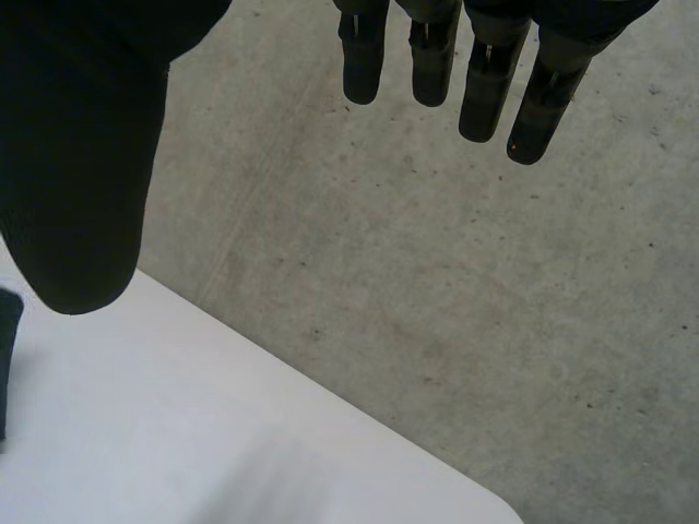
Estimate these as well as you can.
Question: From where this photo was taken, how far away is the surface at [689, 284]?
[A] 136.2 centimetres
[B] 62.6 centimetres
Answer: [B]

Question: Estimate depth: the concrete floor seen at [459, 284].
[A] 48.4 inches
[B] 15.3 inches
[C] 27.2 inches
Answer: [C]

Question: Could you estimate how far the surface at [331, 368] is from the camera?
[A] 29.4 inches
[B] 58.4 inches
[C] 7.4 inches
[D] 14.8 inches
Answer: [A]

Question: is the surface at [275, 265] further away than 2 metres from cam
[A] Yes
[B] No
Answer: [B]

